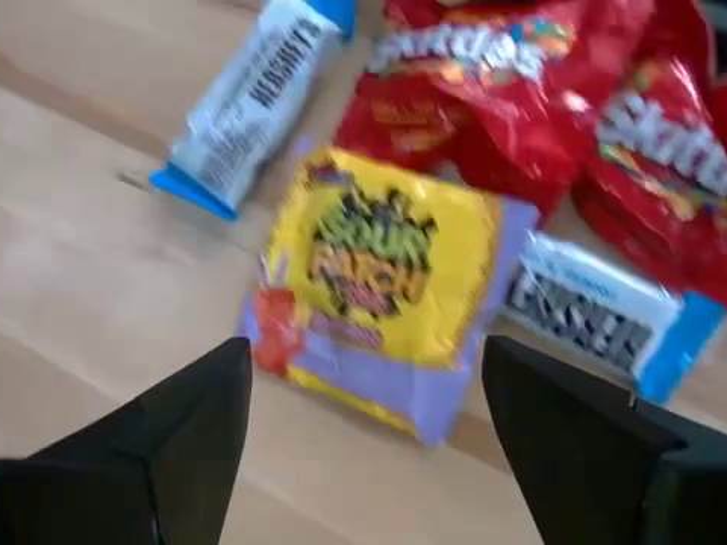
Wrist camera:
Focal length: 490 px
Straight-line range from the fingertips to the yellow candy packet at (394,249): 55 mm.
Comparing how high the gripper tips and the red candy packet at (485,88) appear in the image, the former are lower.
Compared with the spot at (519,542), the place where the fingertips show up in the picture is higher.
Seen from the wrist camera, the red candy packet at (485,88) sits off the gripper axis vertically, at 56 mm up.
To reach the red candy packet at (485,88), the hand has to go right.
